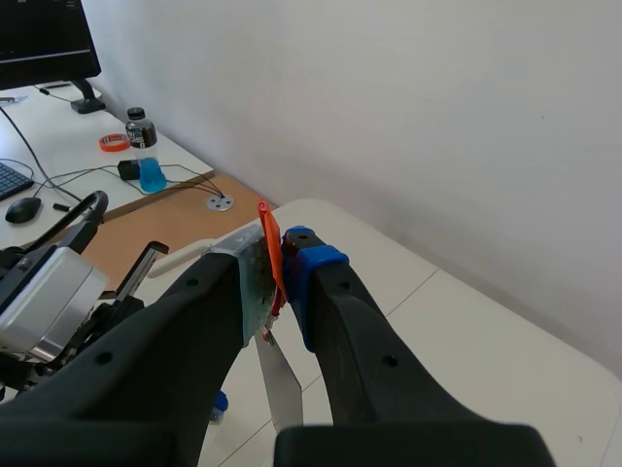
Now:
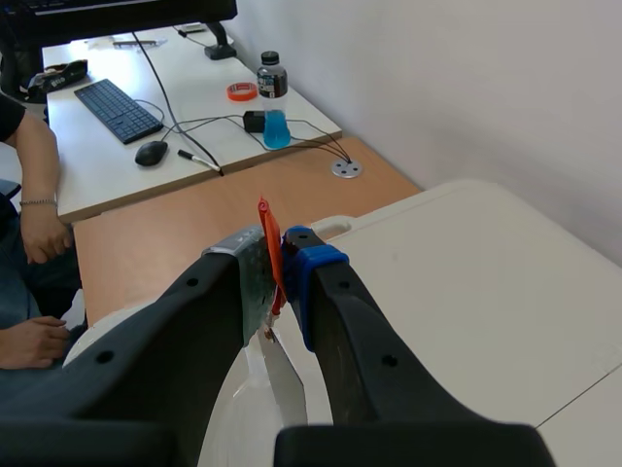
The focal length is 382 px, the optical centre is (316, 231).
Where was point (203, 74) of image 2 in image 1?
[72, 128]
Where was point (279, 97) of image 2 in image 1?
[149, 147]
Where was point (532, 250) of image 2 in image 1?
[346, 242]
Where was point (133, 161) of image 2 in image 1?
[4, 220]
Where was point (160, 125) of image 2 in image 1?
[31, 182]
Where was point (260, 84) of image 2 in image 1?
[130, 136]
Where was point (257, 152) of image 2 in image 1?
[135, 197]
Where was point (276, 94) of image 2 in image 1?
[146, 145]
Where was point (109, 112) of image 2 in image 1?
out of view
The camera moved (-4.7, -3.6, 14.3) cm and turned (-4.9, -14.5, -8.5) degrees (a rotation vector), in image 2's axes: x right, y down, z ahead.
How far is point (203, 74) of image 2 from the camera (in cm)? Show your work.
Same point in image 1: (72, 128)
Lens distortion: small
Without the rotation = (72, 128) rotated by (4.9, 14.5, 8.5) degrees = (204, 80)
Shift in y = 80 − 74 = 6 px, too small to triangulate
Depth ≈ 129.4 cm
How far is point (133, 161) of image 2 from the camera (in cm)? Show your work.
Same point in image 1: (4, 220)
Lens distortion: too large to triangulate
Depth ≈ 92.2 cm
